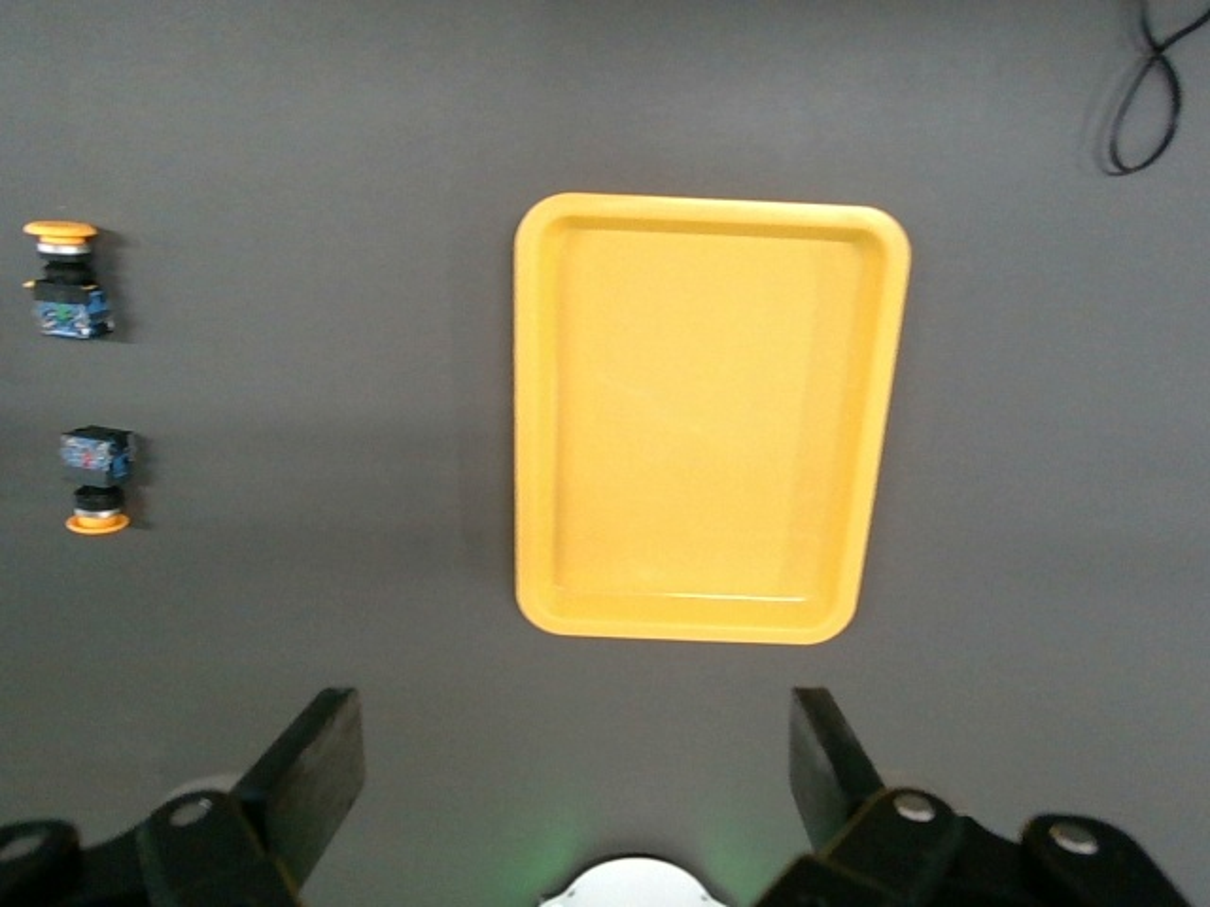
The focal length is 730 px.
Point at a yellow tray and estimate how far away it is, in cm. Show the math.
Location: (700, 416)
Endpoints: (698, 641), (714, 201)
Apparent size = √((714 - 698)² + (641 - 201)²) = 440 px
Actual size ≈ 33.3 cm
Depth = focal length · actual size / apparent size = 730 · 33.3 / 440 = 55.2 cm
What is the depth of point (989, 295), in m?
0.521
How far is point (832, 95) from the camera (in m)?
0.484
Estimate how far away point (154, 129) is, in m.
0.501
